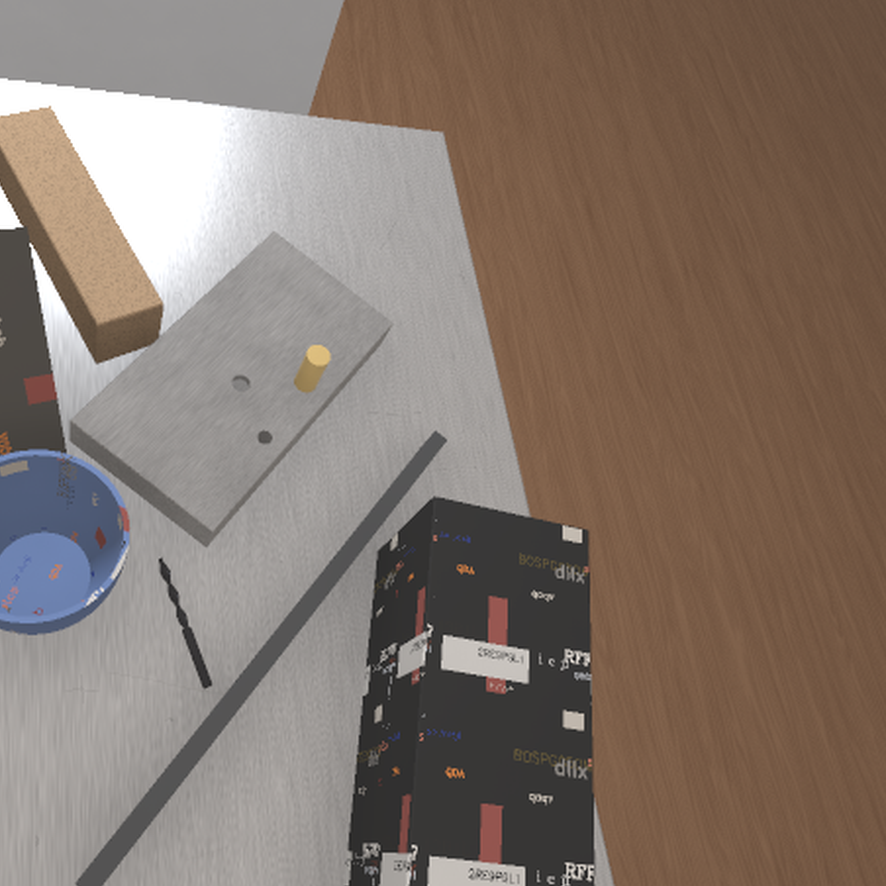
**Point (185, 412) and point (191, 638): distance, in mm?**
109

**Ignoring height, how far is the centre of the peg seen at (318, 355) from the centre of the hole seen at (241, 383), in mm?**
34

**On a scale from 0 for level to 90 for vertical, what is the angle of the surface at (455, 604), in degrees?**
0

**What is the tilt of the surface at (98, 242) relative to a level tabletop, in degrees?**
0

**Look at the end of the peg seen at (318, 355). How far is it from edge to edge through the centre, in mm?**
12

